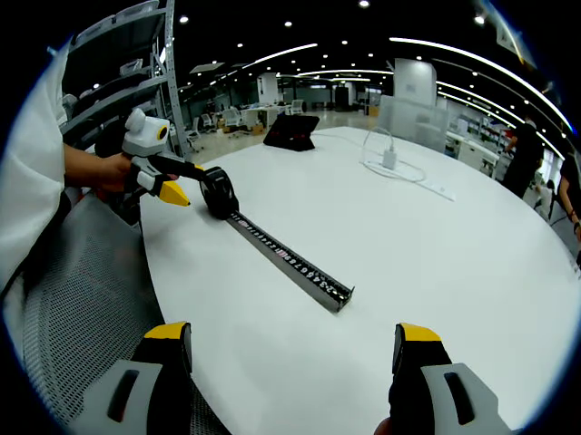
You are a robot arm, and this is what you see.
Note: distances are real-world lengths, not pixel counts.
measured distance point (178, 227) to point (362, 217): 0.314 metres.
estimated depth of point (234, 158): 0.595 metres.
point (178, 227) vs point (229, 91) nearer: Point (178, 227).
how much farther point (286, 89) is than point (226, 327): 4.645 metres.
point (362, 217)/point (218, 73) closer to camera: Point (362, 217).
